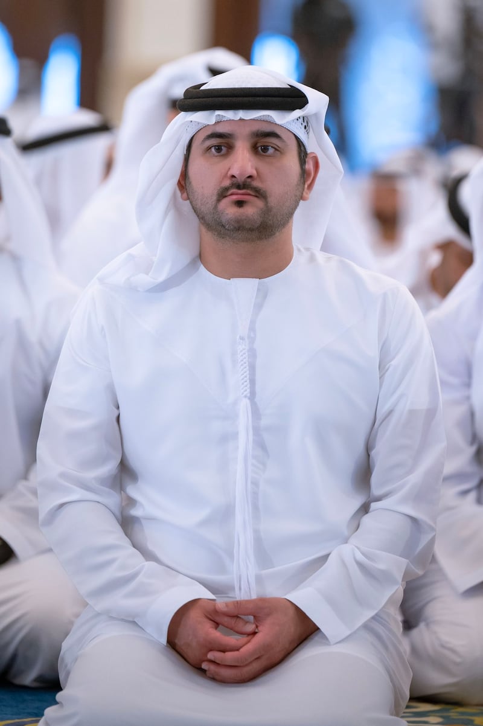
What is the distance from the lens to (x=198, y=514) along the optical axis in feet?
16.6

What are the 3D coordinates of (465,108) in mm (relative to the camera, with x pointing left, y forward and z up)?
(-2811, 24812, 3198)

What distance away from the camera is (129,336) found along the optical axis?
5281 mm

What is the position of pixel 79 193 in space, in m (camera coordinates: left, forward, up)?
(0.95, 11.55, 0.99)

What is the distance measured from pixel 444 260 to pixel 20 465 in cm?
339

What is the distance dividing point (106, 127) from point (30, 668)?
6.25 metres

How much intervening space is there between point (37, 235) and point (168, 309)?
1.76 metres

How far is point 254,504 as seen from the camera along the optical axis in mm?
5023

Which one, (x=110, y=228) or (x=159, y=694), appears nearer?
(x=159, y=694)

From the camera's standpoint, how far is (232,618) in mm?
4656

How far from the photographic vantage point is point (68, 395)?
17.2ft

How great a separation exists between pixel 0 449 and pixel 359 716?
244 centimetres

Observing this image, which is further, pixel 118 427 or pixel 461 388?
pixel 461 388

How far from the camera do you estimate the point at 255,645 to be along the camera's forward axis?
14.9 feet

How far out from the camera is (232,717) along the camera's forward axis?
4.30 metres

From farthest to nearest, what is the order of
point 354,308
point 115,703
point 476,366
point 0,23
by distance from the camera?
point 0,23, point 476,366, point 354,308, point 115,703

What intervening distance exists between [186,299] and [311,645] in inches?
43.8

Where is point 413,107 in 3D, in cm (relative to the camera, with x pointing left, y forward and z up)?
(-225, 2577, 333)

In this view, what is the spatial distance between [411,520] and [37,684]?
138 cm

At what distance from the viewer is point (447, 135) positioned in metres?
25.0

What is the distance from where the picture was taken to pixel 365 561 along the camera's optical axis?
4.83 m

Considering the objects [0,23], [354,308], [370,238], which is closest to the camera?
[354,308]

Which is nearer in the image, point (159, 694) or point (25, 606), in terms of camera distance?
point (159, 694)
